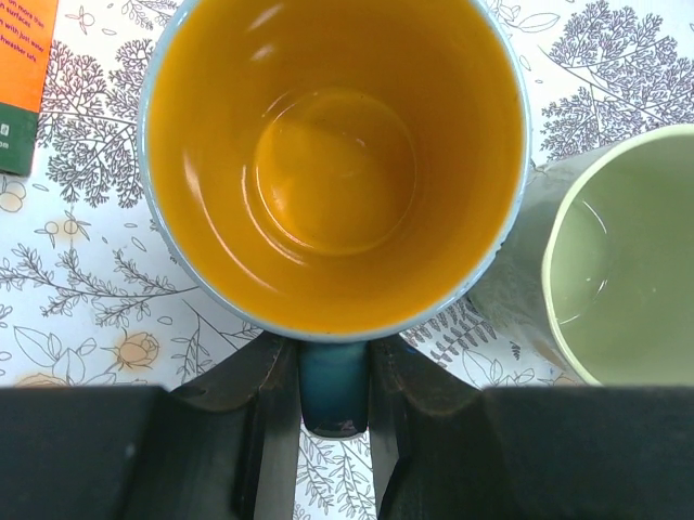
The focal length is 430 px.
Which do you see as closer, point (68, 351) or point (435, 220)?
point (435, 220)

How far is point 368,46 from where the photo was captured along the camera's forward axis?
11.3 cm

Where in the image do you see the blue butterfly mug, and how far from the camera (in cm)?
(337, 163), 13.9 cm

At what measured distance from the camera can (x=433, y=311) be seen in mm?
96

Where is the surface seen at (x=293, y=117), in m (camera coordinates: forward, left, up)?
(0.134, 0.014, 0.046)

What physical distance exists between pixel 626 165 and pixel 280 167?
0.404 feet

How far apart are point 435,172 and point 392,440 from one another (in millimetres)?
80

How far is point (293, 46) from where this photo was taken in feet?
0.37

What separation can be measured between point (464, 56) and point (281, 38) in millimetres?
46

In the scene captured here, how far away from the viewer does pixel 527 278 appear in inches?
5.29

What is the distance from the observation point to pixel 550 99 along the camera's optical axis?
0.682 feet

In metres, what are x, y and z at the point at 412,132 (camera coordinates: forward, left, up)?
(0.131, -0.023, 0.040)

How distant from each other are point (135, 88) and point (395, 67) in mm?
142

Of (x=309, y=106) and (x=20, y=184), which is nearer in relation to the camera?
(x=309, y=106)

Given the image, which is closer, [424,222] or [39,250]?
[424,222]

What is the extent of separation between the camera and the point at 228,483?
5.7cm

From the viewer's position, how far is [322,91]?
0.13 meters

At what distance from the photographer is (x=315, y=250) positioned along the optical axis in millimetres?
139

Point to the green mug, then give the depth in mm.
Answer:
(628, 271), 192 mm
